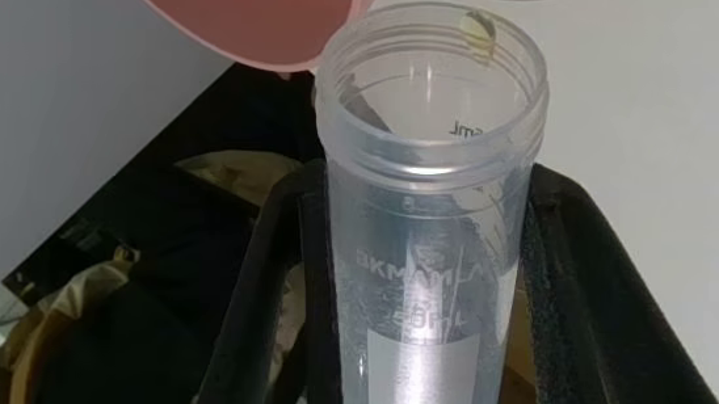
**Question:** Looking at this photo, is the spot at pixel (71, 151) farther from the camera than the spot at pixel (664, 83)?
1. No
2. Yes
**Answer:** 2

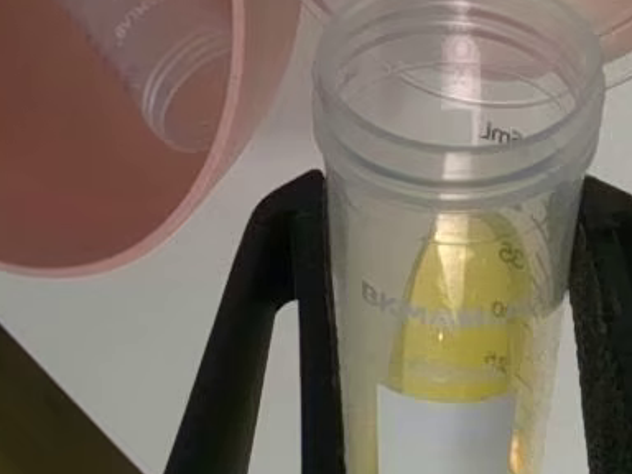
**Question:** Looking at this photo, is the spot at pixel (73, 441) farther from the camera than the spot at pixel (180, 262)?
1. Yes
2. No
**Answer:** 1

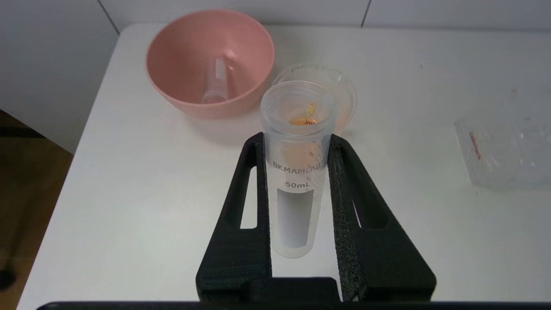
**Question:** Looking at this photo, is the spot at pixel (16, 244) farther from the camera than the spot at pixel (73, 60)?
1. Yes
2. No
**Answer:** 1

